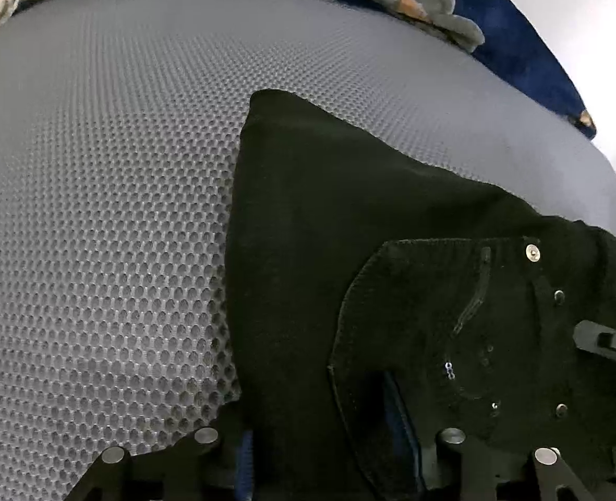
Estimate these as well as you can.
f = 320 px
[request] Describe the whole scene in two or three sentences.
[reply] A black or very dark piece of denim clothing with stitched seams and metal buttons lies on a grey surface with a honeycomb-like texture. Part of a navy blue cloth shows at the top right. Black gripper parts with round metal fasteners stick up along the bottom edge.
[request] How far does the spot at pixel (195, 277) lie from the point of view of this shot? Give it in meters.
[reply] 0.124
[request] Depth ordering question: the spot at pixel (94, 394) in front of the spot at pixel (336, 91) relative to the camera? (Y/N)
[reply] Y
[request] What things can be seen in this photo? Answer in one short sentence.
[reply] A dark denim garment, a grey textured surface, a navy blue cloth with a patterned part, and black gripper parts are in view.
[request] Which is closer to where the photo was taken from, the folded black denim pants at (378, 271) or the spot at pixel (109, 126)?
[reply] folded black denim pants at (378, 271)
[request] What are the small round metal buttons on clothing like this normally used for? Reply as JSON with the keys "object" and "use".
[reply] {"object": "button", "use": "fastening clothing"}
